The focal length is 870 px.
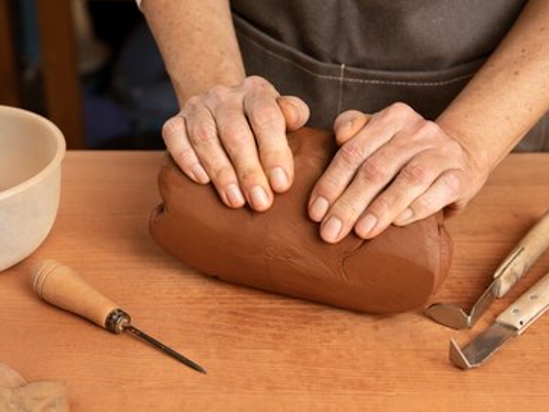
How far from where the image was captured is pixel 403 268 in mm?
859

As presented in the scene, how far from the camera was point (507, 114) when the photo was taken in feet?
3.41

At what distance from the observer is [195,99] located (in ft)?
3.25

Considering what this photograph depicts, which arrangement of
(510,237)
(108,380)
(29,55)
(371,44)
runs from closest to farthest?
(108,380) < (510,237) < (371,44) < (29,55)

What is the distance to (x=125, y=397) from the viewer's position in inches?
30.7

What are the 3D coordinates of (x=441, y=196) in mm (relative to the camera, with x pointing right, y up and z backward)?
(171, 9, -900)

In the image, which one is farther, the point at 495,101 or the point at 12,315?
the point at 495,101

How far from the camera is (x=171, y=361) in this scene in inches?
32.4

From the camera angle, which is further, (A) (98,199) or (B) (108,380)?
(A) (98,199)

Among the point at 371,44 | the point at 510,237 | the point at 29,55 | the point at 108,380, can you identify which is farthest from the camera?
the point at 29,55

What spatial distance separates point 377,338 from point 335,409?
4.6 inches

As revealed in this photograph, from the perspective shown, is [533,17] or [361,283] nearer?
[361,283]

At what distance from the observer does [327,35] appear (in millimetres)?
1248

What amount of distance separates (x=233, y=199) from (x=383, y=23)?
0.46 meters

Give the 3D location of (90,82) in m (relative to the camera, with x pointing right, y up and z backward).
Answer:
(-0.64, 0.43, -3.02)

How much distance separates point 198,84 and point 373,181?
31 centimetres

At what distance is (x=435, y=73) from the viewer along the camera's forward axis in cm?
126

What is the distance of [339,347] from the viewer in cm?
85

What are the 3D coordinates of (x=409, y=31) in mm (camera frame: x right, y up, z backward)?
(186, 240, -1212)

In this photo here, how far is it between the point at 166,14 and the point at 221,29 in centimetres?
8

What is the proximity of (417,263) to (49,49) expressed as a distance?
187 cm

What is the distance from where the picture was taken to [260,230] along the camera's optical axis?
2.90ft

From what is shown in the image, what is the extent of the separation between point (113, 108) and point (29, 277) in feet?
6.46
